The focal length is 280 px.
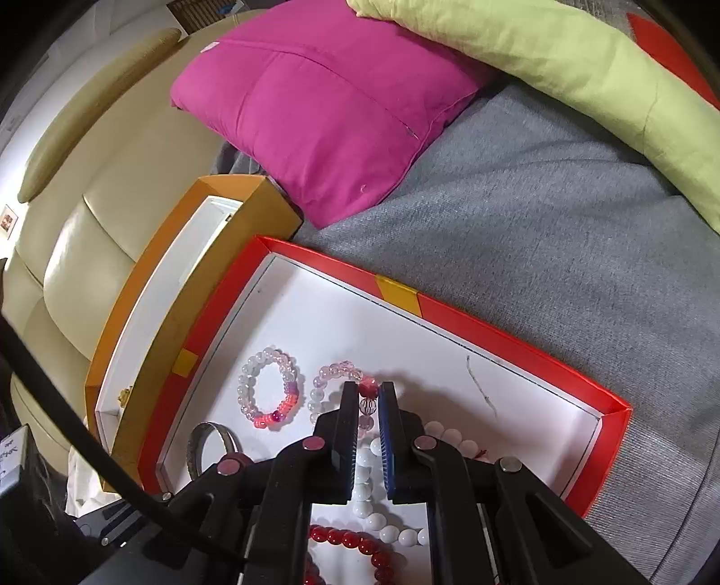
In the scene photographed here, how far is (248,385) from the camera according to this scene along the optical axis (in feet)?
0.59

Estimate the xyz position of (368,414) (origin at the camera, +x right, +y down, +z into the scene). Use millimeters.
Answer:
(2, 42, 115)

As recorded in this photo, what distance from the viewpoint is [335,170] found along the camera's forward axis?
20.3cm

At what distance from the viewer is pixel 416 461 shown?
0.07 m

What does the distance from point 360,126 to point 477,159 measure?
0.10 m

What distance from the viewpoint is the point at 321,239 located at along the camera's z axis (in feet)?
0.70

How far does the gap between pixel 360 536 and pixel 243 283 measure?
201mm

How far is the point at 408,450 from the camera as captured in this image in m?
0.07

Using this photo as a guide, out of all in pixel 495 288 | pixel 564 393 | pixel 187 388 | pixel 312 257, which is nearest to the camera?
pixel 564 393

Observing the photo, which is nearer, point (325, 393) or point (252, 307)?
point (325, 393)

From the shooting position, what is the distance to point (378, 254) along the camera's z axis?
0.613 ft

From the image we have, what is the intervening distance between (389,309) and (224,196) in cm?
25.8

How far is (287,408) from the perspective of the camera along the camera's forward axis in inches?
6.12

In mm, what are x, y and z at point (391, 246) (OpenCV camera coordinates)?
(18, -48, 185)

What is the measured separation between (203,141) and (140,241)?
7.02 inches

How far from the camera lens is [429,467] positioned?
6.5 centimetres

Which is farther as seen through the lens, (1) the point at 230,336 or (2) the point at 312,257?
(1) the point at 230,336

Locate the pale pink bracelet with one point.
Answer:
(335,376)
